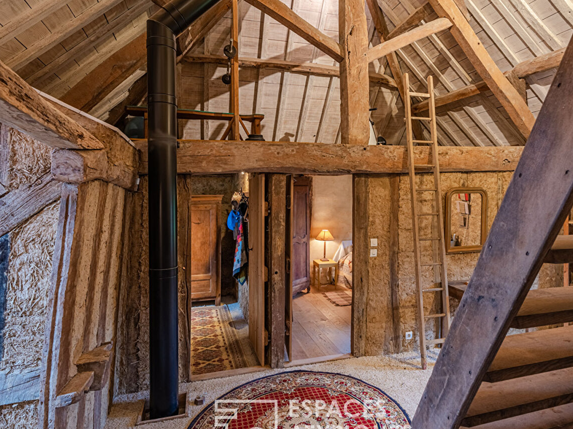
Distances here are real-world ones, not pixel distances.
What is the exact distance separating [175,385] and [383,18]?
5.22 m

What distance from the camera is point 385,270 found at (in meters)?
3.89

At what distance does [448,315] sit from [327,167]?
6.72ft

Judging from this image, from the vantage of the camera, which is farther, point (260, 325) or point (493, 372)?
point (260, 325)

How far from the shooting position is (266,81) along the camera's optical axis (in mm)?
5659

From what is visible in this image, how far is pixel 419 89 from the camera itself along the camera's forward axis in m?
5.62

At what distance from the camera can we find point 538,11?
3286 mm

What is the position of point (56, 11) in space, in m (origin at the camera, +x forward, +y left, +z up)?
(2.43, 1.52, 1.36)

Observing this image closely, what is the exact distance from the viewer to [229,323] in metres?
5.38

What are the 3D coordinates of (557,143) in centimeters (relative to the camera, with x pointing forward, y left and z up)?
(69, -56, 15)

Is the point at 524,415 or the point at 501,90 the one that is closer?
the point at 524,415

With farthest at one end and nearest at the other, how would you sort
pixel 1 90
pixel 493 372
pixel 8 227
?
pixel 8 227 > pixel 1 90 > pixel 493 372

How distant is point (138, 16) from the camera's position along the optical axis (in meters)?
3.54

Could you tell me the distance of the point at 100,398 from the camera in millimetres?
2897

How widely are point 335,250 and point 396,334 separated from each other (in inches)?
141

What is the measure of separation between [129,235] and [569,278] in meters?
5.07

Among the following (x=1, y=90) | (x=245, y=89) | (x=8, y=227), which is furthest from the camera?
(x=245, y=89)

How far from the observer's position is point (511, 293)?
761 mm

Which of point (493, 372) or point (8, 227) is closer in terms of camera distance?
point (493, 372)

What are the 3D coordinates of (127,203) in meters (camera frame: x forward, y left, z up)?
(3.20, 1.37, 0.11)

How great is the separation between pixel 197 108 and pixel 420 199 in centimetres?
380

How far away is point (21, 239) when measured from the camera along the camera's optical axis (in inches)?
86.1

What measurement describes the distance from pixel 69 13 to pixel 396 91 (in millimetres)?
4983
